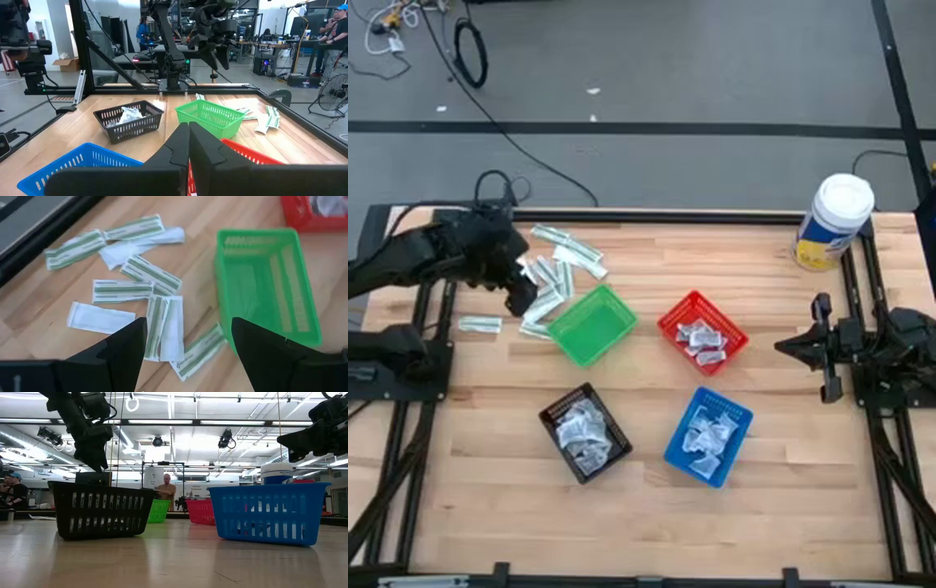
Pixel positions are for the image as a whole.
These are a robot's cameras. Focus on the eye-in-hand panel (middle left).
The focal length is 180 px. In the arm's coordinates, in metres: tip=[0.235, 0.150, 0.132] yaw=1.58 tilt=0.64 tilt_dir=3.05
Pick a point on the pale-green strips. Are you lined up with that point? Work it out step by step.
Pale-green strips: pixel (155, 275)
Where the gripper would land if lowered vertically: (175, 337)
Error right in the image ≈ -0.030 m
Error up in the image ≈ 0.089 m
Image right, in the arm's axes = (cos(yaw), sin(yaw)) = (cos(1.58), sin(1.58)) = (-0.009, 1.000)
Image up, in the arm's axes = (-sin(yaw), cos(yaw)) = (-1.000, -0.009)
Move = error right * image right + error up * image up = -0.030 * (-0.009, 1.000) + 0.089 * (-1.000, -0.009) = (-0.089, -0.031) m
Goal = tip + move = (0.235, 0.150) + (-0.089, -0.031) = (0.146, 0.119) m
Distance to move = sqrt((-0.089)^2 + (-0.031)^2) = 0.094 m
Lined up (within 0.02 m)? 0.094 >= 0.02, so no
